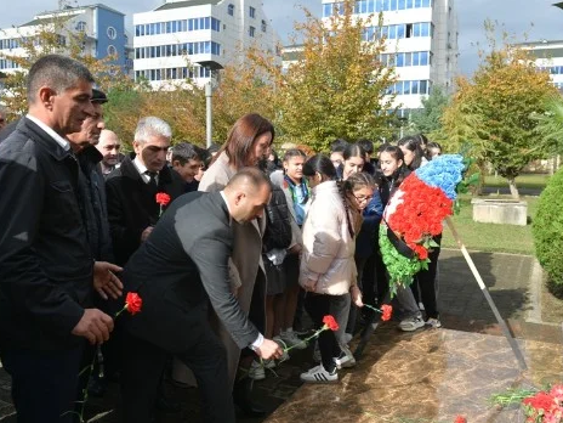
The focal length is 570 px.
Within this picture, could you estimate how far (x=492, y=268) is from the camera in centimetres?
910

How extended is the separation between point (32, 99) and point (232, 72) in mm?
22048

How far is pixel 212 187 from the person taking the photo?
384cm

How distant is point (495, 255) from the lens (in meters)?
10.1

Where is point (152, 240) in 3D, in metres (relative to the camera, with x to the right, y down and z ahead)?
(-0.68, 0.15, 3.05)

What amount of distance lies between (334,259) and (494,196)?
661 inches

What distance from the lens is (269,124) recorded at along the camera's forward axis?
4.10 m

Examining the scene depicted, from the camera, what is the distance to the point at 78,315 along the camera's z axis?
238 cm

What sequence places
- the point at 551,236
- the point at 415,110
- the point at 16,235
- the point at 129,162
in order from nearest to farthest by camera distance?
1. the point at 16,235
2. the point at 129,162
3. the point at 551,236
4. the point at 415,110

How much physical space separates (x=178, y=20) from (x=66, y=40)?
51.7 meters

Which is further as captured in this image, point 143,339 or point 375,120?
point 375,120

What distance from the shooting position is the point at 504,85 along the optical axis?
2078 centimetres

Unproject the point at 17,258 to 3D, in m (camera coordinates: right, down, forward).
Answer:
(-1.04, 0.18, 2.30)

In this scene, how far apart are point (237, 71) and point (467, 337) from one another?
67.1 feet

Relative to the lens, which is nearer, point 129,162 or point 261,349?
point 261,349

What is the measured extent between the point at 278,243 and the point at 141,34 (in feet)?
237

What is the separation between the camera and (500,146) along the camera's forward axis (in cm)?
2116

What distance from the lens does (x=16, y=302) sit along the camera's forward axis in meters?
2.36

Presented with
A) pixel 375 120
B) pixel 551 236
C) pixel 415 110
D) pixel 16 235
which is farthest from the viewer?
pixel 415 110

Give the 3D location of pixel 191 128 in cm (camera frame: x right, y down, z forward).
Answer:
(-341, -314, 2172)

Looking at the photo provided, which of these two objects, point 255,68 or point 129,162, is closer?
point 129,162

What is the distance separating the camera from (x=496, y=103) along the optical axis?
2097 cm

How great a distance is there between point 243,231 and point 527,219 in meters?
12.8
